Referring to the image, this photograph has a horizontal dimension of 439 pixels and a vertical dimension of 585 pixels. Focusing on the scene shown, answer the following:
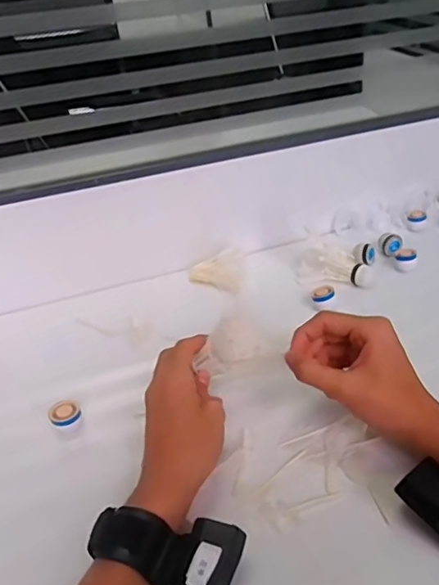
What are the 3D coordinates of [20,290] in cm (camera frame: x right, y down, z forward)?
(-26.6, 0.1, 74.3)

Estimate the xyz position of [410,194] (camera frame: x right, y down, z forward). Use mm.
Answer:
(276, -140, 742)

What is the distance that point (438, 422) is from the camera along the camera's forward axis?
367mm

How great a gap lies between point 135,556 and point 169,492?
52 millimetres

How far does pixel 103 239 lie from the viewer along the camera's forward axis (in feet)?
2.47

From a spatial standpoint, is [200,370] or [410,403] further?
[200,370]

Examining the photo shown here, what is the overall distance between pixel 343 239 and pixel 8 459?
489mm

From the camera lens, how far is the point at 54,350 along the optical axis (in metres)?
0.58

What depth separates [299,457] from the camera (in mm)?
424

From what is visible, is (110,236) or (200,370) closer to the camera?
(200,370)

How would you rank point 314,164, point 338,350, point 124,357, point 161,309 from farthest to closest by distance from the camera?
point 314,164 → point 161,309 → point 124,357 → point 338,350

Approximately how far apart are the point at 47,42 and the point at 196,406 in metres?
0.60

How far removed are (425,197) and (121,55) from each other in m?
0.47

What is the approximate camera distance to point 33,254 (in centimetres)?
73.8

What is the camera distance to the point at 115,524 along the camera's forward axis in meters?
0.33

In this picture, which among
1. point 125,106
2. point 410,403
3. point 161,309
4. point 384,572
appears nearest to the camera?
point 384,572

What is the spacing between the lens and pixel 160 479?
0.37 meters

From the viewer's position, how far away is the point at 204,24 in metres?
0.75

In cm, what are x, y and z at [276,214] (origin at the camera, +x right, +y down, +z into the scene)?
(8.0, -10.5, 72.5)

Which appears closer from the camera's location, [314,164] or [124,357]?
[124,357]

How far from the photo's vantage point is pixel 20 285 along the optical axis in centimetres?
74.1

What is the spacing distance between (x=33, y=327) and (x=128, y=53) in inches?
16.15

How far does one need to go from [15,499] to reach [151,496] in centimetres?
17.8
